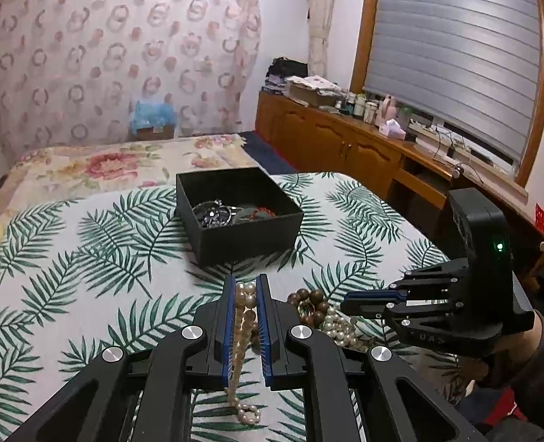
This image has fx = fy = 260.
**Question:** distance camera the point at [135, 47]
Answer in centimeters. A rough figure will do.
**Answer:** 143 centimeters or so.

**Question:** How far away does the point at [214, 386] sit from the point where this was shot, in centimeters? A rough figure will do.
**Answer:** Around 7 centimeters.

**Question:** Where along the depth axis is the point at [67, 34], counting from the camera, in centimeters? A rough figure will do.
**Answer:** I'd estimate 104 centimeters.

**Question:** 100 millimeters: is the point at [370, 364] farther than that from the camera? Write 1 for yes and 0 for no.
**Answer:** 0

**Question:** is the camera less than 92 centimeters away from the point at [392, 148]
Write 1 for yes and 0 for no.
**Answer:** 0

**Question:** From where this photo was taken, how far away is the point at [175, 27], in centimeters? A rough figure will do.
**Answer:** Somewhere near 150 centimeters.

